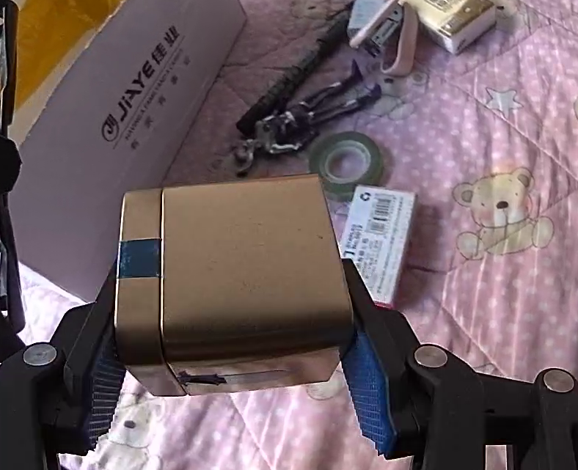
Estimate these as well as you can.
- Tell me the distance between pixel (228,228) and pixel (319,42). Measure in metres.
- 0.288 m.
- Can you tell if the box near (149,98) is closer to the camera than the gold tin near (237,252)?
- No.
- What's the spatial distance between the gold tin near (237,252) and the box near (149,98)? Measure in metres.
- 0.239 m.
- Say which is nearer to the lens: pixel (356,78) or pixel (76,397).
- Pixel (76,397).
